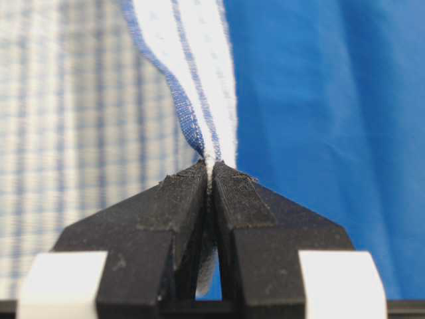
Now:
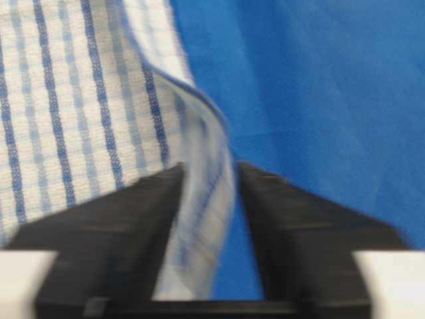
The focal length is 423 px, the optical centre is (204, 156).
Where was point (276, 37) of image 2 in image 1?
[375, 60]
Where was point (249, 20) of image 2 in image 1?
[352, 44]
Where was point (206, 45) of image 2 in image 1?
[314, 62]
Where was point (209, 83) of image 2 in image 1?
[315, 94]
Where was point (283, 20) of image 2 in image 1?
[382, 47]
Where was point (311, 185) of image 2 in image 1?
[402, 187]
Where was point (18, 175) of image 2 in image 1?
[147, 156]
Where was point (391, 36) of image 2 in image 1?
out of view
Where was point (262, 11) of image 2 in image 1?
[364, 38]
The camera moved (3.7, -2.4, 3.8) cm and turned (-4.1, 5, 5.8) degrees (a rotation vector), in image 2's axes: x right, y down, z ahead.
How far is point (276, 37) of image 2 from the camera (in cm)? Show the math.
Match in image 1: (375, 60)
Lens distortion: small
Without the rotation = (375, 60) rotated by (4.1, -5, -5.8) degrees = (325, 16)
Disparity in x = 325 - 276 = 49 px
Pixels from centre = 325 - 204 = 121 px
Depth = (focal length * move right - pixels from centre * move ahead) / disparity = (423 * 3.7 - 121 * 3.8) / 49 = (1565.1 - 459.8) / 49 = 1105.3 / 49 = 22.6 cm
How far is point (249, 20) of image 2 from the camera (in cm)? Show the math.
Match in image 1: (352, 44)
Lens distortion: small
Without the rotation = (352, 44) rotated by (4.1, -5, -5.8) degrees = (301, 2)
Disparity in x = 301 - 249 = 52 px
Pixels from centre = 301 - 204 = 97 px
Depth = (focal length * move right - pixels from centre * move ahead) / disparity = (423 * 3.7 - 97 * 3.8) / 52 = (1565.1 - 368.6) / 52 = 1196.5 / 52 = 23.0 cm
